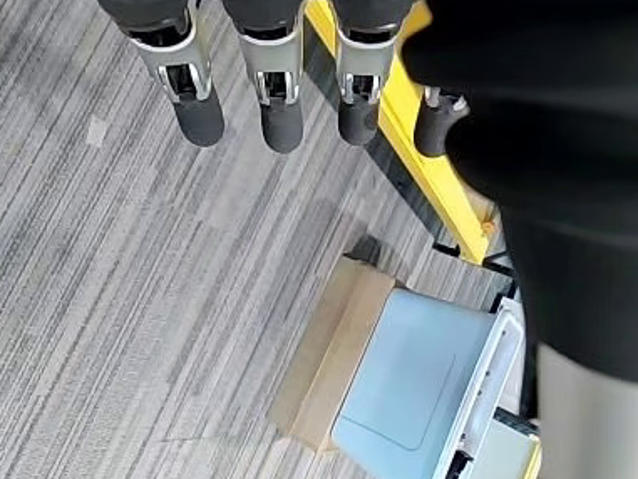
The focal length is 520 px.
Query: What's the depth to the point at (635,432) in cm? Just the number.
Result: 6.4
Query: Is the point at (325,312) nearer the camera than the point at (97,381), or is it the reverse?
Result: point at (97,381)
Query: Tell me which of the point at (550,278) and the point at (352,108) is more distant from the lens.
Result: point at (352,108)
Query: Is the separation between the point at (409,41) and the camera under 14 centimetres? (yes/no)
Result: Yes
Query: dist the point at (409,41) to the point at (325,312) in cm? Just the number.
Result: 105.9
